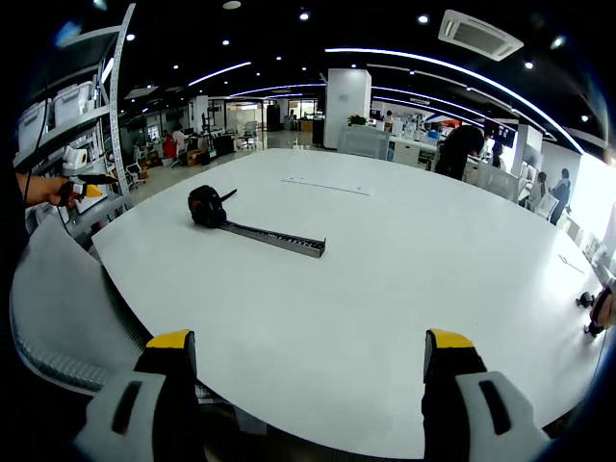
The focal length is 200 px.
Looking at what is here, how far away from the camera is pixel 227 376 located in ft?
0.54

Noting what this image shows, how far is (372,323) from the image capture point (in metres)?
0.23

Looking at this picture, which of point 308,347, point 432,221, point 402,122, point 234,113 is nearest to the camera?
point 308,347

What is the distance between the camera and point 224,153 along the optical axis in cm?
445.7

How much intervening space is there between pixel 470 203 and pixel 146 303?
99.5 cm

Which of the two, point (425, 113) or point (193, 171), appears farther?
point (425, 113)

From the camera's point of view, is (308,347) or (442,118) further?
(442,118)

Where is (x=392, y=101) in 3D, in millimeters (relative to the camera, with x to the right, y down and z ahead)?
(2668, -4493, 5165)

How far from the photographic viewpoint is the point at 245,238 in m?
0.38

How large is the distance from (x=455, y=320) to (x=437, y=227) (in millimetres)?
283

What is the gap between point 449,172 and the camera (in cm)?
226.5

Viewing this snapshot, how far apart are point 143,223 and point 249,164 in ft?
1.92

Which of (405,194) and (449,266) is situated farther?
(405,194)

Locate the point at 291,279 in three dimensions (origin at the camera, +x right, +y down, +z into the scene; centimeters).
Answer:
(-2.9, 6.0, 29.5)

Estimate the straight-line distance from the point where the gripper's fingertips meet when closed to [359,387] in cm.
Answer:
10.7

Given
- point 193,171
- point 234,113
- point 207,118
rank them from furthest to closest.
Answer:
point 234,113
point 207,118
point 193,171

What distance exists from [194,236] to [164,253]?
0.08m

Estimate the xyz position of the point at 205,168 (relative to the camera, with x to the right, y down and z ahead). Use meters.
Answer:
(-2.104, -1.401, 3.525)

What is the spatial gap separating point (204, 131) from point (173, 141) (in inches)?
33.49

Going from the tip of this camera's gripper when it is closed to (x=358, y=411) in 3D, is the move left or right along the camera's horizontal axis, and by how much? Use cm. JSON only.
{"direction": "right", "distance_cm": 4.2}

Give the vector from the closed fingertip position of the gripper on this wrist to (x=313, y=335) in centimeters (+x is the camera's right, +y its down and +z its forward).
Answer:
(-0.1, 5.1, 9.4)

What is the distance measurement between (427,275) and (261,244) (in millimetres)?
300

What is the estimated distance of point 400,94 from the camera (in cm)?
487.2

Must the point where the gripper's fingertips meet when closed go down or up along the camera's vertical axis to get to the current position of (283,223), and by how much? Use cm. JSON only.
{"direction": "up", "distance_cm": 9.4}

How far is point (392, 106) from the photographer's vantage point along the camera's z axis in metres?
5.23

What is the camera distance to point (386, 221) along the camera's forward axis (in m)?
0.45

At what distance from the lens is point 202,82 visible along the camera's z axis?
4064mm
